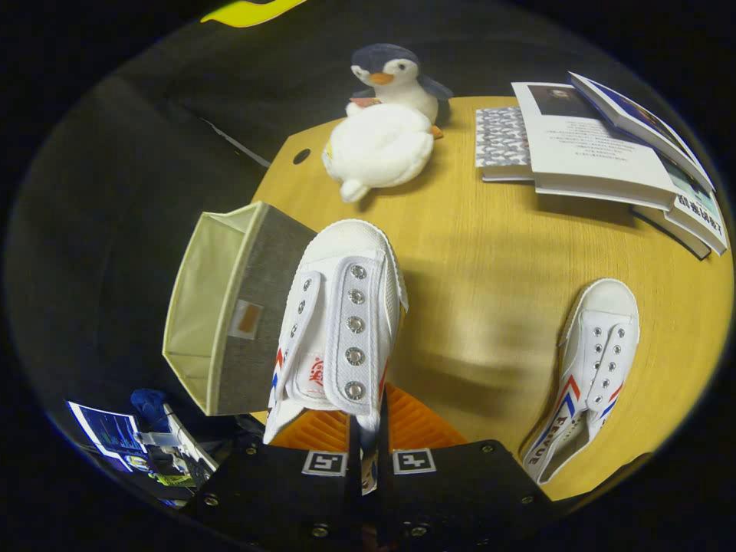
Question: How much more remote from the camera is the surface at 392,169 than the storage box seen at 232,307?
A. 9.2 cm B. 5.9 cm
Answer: A

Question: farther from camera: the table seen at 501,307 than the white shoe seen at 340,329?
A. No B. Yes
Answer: B

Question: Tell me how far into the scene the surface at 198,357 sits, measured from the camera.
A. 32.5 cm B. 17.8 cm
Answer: A

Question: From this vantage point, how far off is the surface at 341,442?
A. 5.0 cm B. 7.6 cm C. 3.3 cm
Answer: B

